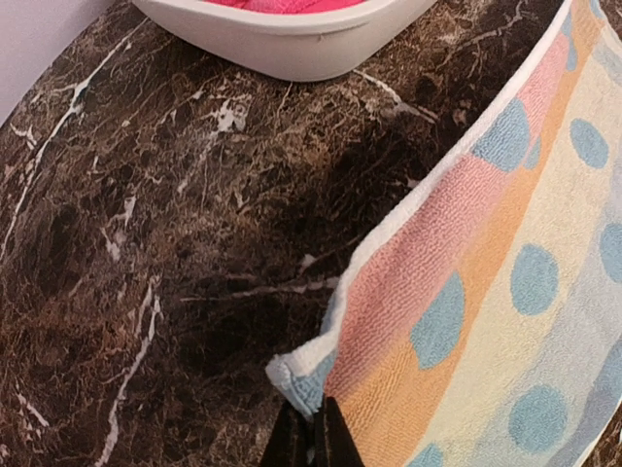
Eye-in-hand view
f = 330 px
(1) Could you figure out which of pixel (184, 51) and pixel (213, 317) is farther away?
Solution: That would be pixel (184, 51).
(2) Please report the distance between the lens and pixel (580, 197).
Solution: Roughly 6.9 inches from the viewpoint.
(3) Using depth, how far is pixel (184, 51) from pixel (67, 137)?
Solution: About 4.8 inches apart.
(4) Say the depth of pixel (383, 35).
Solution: 7.3 inches.
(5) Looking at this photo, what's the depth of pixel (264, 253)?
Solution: It's about 7.4 inches away.
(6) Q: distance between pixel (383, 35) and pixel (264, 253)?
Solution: My estimate is 6.2 inches.
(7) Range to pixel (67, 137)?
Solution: Looks like 8.8 inches.
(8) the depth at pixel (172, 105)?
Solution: It's roughly 8.7 inches from the lens.
